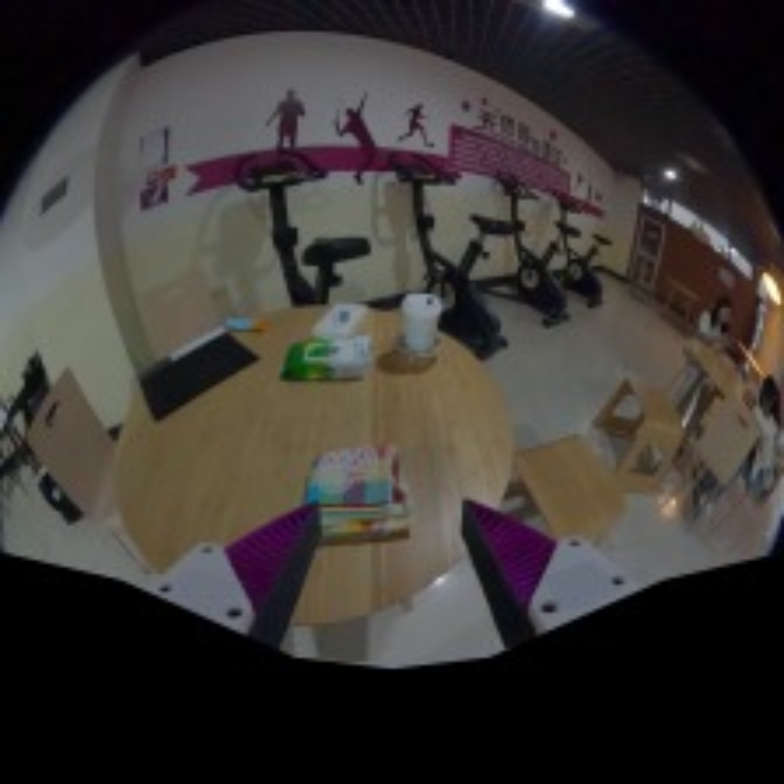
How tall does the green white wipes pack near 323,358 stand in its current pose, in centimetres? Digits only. 4.3
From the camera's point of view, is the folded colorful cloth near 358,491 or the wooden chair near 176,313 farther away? wooden chair
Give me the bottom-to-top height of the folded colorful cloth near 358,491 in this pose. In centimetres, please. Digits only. 7.0
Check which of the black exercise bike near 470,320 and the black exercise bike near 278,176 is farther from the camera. black exercise bike near 470,320
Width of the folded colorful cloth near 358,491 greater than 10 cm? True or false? true
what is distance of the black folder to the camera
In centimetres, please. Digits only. 62.4
